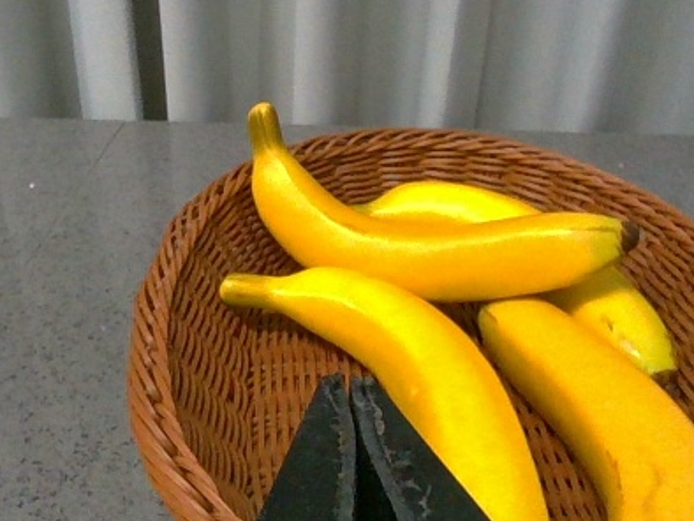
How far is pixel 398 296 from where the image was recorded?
0.319 m

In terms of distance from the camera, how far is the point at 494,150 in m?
0.419

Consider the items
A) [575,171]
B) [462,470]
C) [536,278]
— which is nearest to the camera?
[462,470]

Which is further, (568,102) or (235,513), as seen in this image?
(568,102)

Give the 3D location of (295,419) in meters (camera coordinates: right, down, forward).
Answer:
(-0.023, 0.068, 0.300)

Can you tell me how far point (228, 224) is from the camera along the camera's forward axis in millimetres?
355

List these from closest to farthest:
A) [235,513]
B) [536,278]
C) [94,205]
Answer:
[235,513]
[536,278]
[94,205]

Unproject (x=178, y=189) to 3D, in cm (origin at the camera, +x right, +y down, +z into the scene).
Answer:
(-12.2, -5.1, 49.5)

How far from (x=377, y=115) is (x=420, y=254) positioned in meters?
0.360

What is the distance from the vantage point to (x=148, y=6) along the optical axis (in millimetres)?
583

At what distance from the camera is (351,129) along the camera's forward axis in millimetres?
632

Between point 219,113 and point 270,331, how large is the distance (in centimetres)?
34.6

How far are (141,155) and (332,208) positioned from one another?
250 mm

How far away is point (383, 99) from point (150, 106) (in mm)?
217

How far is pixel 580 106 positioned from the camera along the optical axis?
0.646 metres

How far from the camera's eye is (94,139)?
0.567m

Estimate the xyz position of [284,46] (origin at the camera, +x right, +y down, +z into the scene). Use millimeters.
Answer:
(-56, -190, 613)

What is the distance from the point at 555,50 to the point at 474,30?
8.0 cm

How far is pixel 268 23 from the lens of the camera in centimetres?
61.0

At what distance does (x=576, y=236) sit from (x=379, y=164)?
0.147 m

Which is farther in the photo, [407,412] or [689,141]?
[689,141]

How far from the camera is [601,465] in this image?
0.862 ft

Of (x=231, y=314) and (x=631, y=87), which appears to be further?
(x=631, y=87)
